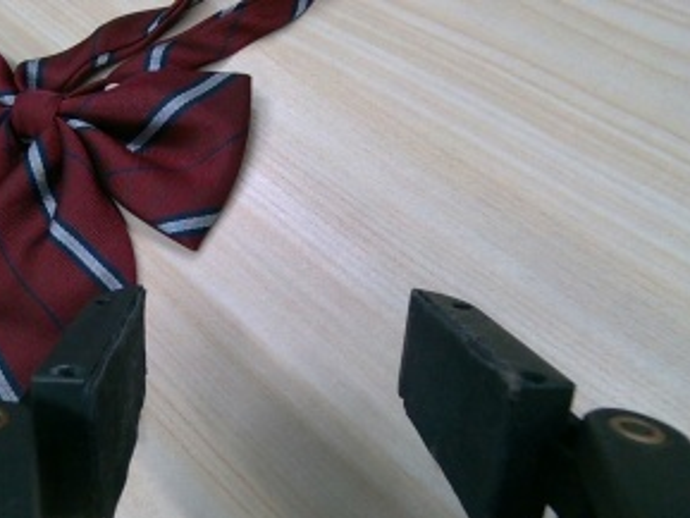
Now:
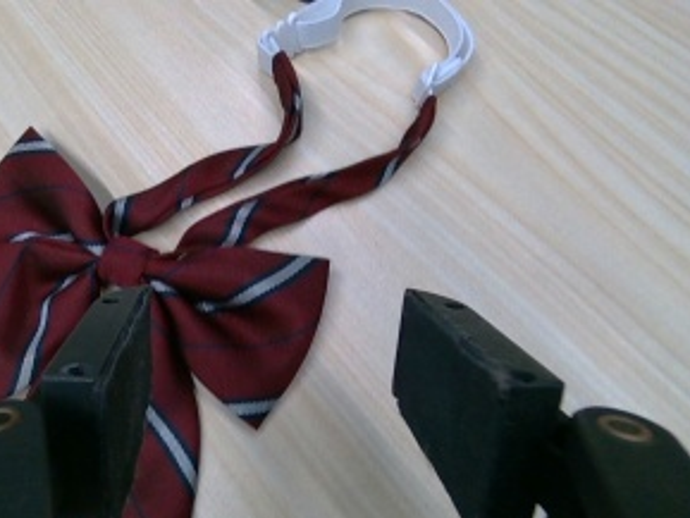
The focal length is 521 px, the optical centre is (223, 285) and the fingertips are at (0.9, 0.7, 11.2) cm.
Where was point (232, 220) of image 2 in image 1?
[148, 60]
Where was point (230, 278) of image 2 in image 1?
[146, 99]
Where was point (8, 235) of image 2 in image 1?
out of view
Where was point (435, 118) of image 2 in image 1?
out of view
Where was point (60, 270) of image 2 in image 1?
out of view
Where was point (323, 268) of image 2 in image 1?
[244, 82]
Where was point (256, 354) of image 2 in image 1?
[186, 174]
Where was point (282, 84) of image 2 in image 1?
out of view
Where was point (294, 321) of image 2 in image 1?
[219, 131]
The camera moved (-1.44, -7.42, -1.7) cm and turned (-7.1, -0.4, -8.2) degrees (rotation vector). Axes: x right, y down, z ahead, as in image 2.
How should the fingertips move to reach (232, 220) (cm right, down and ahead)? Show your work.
In image 1: (148, 60)
Lens distortion: small
With the camera's turn undone = (148, 60) rotated by (7.1, 0.4, 8.2) degrees = (187, -30)
Disparity in y = -30 - 220 = -250 px
Pixels from centre = -30 - 285 = -315 px
Depth = (focal length * move down - pixels from centre * move ahead) / disparity = (521 * (-7.42) - (-315) * (-1.7)) / (-250) = (-3865.82 - 535.5) / (-250) = -4401.32 / (-250) = 17.6 cm
Right of the camera = (x - centre x) * depth / focal length = (232 - 223) * 17.6 / 521 = 0.3 cm
Down from the camera = (y - centre y) * depth / focal length = (220 - 285) * 17.6 / 521 = -2.2 cm
Offset = (right, down, depth) - fingertips = (0.3, -2.2, 17.6) - (0.9, 0.7, 11.2) = (-0.6, -2.9, 6.4) cm
Between the fingers? no
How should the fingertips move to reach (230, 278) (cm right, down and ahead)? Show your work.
In image 1: (146, 99)
Lens distortion: small
With the camera's turn undone = (146, 99) rotated by (7.1, 0.4, 8.2) degrees = (179, 13)
Disparity in y = 13 - 278 = -265 px
Pixels from centre = 13 - 285 = -272 px
Depth = (focal length * move down - pixels from centre * move ahead) / disparity = (521 * (-7.42) - (-272) * (-1.7)) / (-265) = (-3865.82 - 462.4) / (-265) = -4328.22 / (-265) = 16.3 cm
Right of the camera = (x - centre x) * depth / focal length = (230 - 223) * 16.3 / 521 = 0.2 cm
Down from the camera = (y - centre y) * depth / focal length = (278 - 285) * 16.3 / 521 = -0.2 cm
Offset = (right, down, depth) - fingertips = (0.2, -0.2, 16.3) - (0.9, 0.7, 11.2) = (-0.7, -0.9, 5.1) cm
Between the fingers? no
